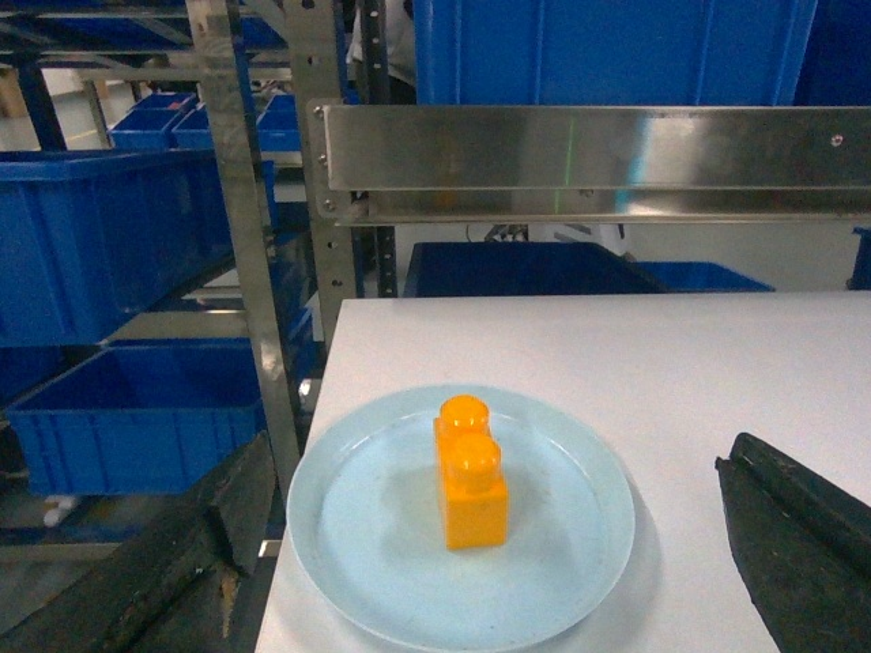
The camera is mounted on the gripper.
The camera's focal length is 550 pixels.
Query: What length does the yellow block have? Reply in plain English.
Result: 3.0 inches.
Query: Estimate depth: the blue bin at (x=123, y=434). Reply in plain English.
Result: Its depth is about 35.1 inches.
